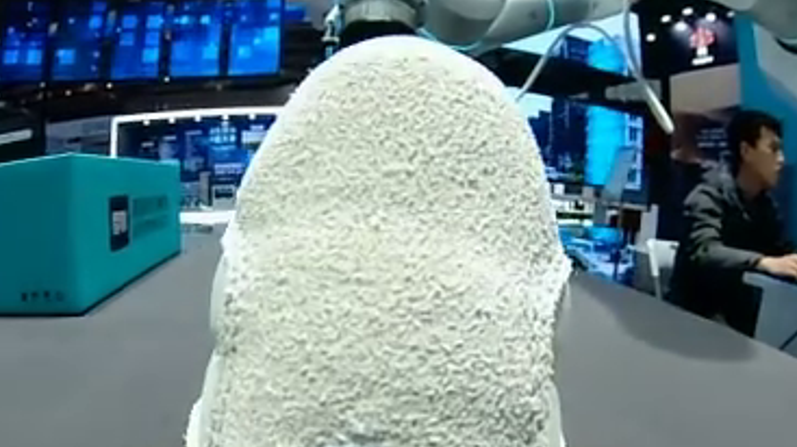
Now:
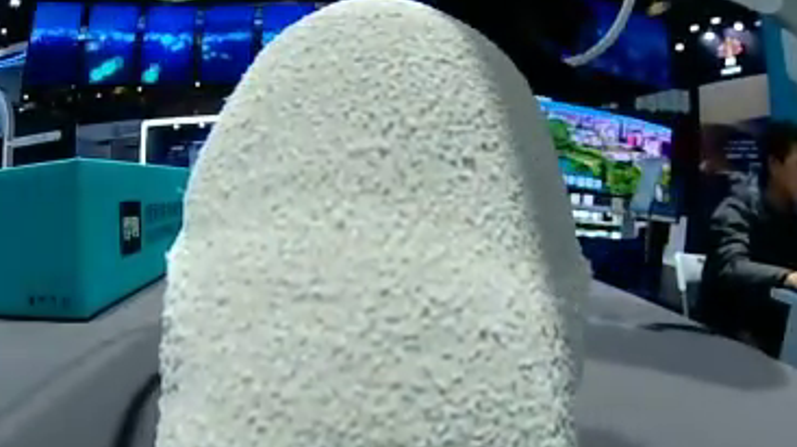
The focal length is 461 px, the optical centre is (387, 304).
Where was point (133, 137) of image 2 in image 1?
[103, 134]
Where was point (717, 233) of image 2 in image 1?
[689, 218]
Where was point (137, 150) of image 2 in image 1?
[108, 147]
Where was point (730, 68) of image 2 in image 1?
[702, 58]
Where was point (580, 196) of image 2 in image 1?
[552, 185]
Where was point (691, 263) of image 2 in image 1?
[664, 249]
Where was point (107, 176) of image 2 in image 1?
[98, 172]
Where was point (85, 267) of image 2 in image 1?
[78, 262]
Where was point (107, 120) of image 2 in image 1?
[77, 117]
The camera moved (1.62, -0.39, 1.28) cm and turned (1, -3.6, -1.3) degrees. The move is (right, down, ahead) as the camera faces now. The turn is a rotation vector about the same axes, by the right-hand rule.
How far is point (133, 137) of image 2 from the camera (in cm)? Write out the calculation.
In image 1: (103, 134)
Lens distortion: too large to triangulate
Depth by eye ≈ 451.6 cm
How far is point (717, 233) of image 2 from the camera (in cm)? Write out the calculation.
In image 1: (689, 218)
Lens distortion: too large to triangulate
Depth by eye ≈ 118.8 cm
